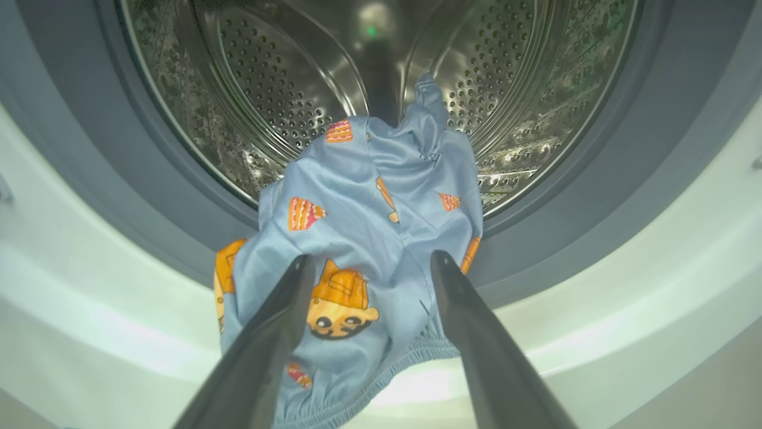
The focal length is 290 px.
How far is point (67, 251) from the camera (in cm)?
14.8
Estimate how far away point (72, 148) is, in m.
0.123
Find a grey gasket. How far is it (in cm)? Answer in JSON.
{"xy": [72, 149], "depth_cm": 12.3}
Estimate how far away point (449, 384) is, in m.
0.221
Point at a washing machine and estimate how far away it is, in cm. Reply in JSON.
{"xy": [595, 333], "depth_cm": 19.5}
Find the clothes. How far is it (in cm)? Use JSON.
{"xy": [369, 203], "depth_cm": 17.6}
